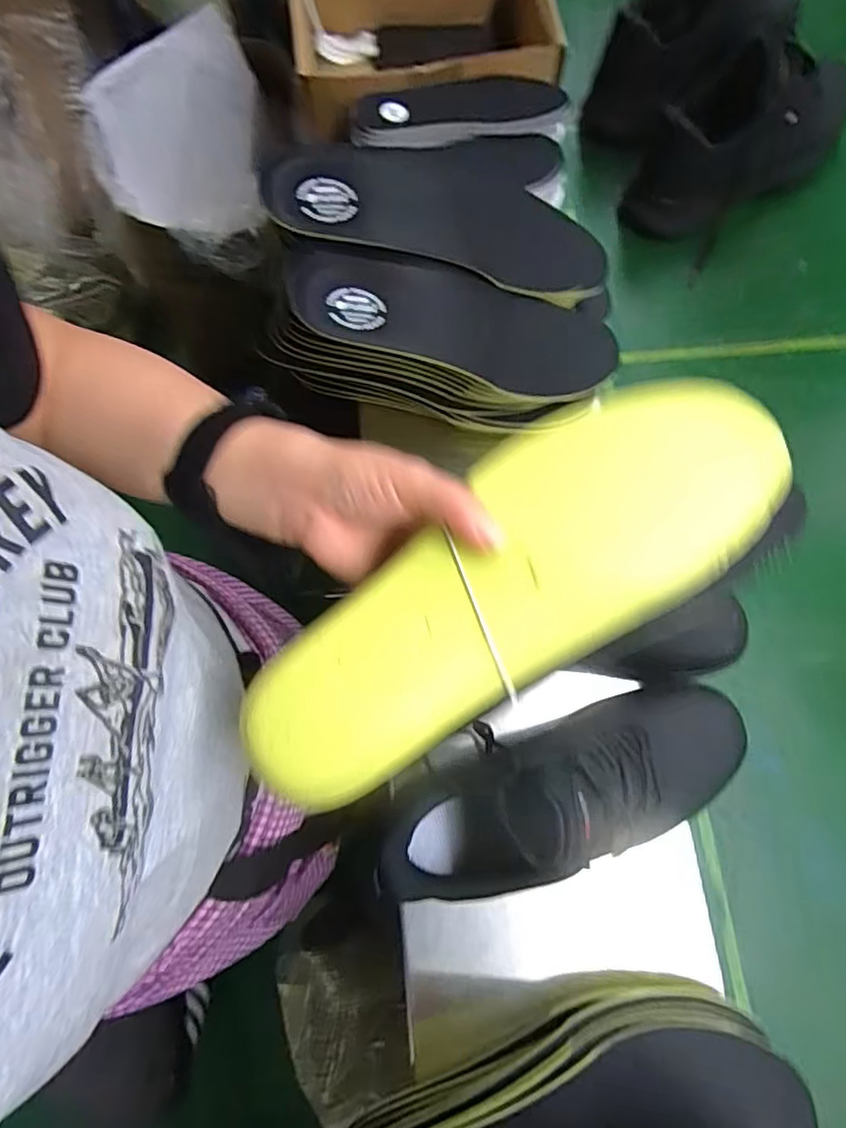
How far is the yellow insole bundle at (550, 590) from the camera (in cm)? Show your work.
Endpoints: (243, 738), (775, 417)
Real size ≈ 28.1 cm
Size in the image = sqrt((775 - 243)^2 + (738 - 417)^2) = 621 px
Focal length ≈ 590 px
Distance from the camera = focal length * real size / size in the image = 590 * 28.1 / 621 = 26.7 cm
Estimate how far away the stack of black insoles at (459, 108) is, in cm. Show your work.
Endpoints: (349, 121), (569, 104)
Real size ≈ 22.7 cm
Size in the image = sqrt((569 - 349)^2 + (121 - 104)^2) = 221 px
Distance from the camera = focal length * real size / size in the image = 590 * 22.7 / 221 = 60.6 cm
